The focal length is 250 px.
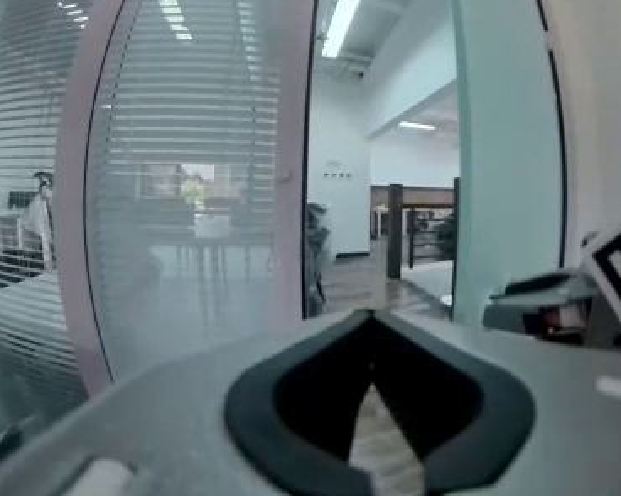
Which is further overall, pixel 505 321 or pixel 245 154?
pixel 245 154

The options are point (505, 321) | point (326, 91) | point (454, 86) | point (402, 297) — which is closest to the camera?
point (505, 321)

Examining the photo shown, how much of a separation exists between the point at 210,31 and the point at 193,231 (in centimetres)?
39.1

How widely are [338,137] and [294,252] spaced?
3708 millimetres

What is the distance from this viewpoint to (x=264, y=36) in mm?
391

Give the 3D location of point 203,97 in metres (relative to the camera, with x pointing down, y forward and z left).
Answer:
(-0.268, 0.412, 0.211)

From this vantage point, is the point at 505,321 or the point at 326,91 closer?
the point at 505,321

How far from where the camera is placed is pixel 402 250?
3.181m

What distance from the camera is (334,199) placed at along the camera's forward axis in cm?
394.3

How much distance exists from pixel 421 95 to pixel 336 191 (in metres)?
2.083

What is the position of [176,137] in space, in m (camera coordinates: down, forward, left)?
(-0.190, 0.425, 0.255)

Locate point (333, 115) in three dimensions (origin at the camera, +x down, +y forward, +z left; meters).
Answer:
(-2.084, 3.651, -0.315)

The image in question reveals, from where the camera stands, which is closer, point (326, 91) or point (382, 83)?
point (382, 83)

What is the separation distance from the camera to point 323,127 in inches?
145.37

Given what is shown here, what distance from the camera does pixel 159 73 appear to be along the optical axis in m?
0.390

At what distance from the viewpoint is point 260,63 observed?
405mm

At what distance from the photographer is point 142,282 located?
1.562ft

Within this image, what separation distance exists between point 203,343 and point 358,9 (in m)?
3.466

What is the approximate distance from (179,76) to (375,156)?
3716mm

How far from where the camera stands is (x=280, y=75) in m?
0.412

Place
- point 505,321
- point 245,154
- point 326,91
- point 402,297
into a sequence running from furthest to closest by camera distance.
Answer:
point 326,91
point 402,297
point 245,154
point 505,321

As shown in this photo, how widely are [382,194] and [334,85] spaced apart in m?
1.982

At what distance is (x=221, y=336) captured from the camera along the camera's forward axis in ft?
1.693
